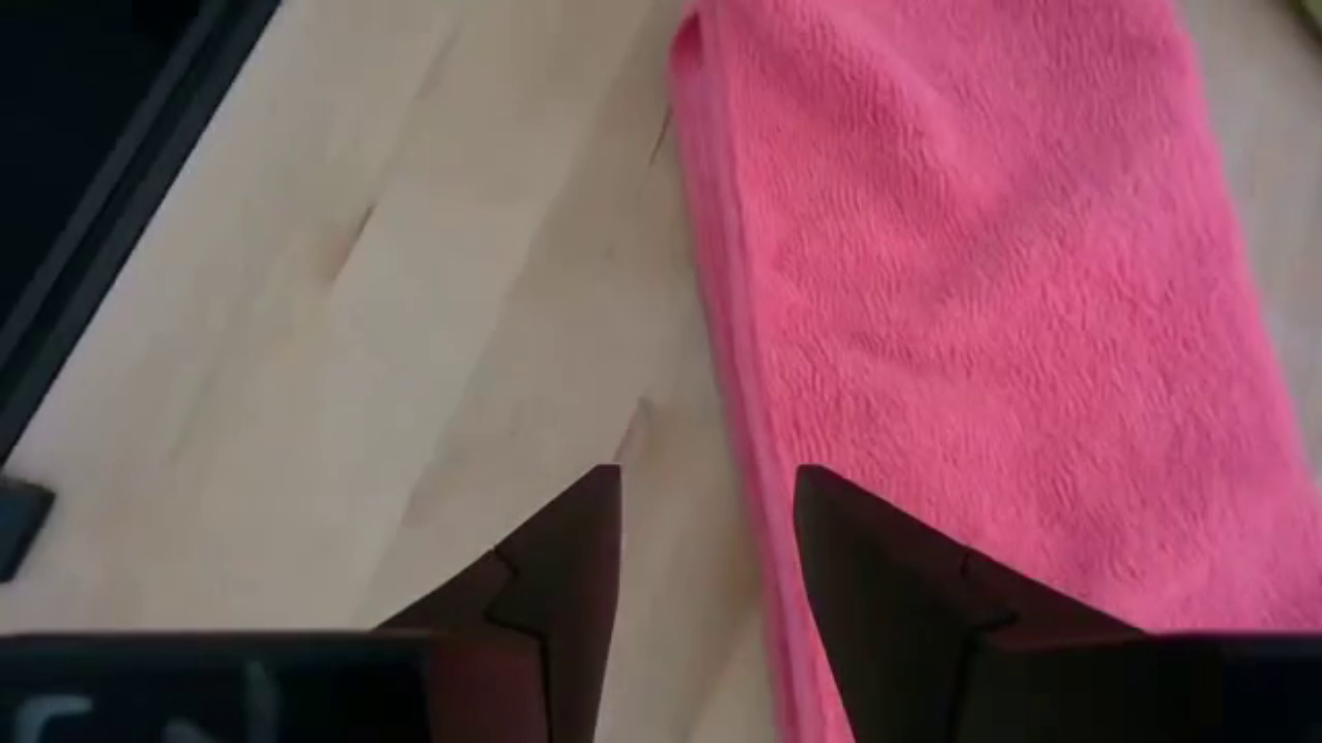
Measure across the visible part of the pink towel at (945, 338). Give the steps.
True size ≈ 15.3 cm
Opposite edges: (721, 379), (1250, 284)
Apparent size = √((1250 − 721)² + (379 − 284)²) = 537 px
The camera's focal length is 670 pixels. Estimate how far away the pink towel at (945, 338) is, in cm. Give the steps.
Distance = focal length × true size ÷ apparent size = 670 × 15.3 ÷ 537 = 19.1 cm
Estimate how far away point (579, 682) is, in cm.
7.3
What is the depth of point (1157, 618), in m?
0.172
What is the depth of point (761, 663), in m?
0.176
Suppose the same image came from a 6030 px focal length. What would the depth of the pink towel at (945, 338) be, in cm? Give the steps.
Distance = focal length × true size ÷ apparent size = 6030 × 15.3 ÷ 537 = 171.8 cm
